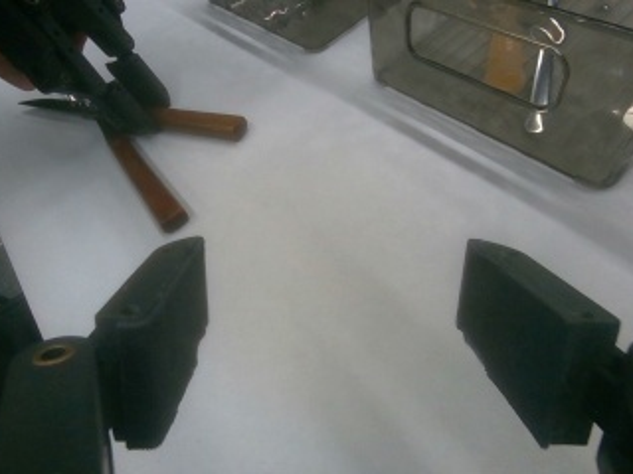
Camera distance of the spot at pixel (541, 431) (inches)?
Approximately 3 in

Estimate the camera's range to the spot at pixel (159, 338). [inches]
Approximately 3 in

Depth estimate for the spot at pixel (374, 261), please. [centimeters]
Approximately 21 cm

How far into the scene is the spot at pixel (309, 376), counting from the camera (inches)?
Approximately 7 in

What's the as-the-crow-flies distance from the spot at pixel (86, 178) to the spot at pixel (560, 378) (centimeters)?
Approximately 29 cm

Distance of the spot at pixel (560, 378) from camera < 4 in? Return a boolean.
True

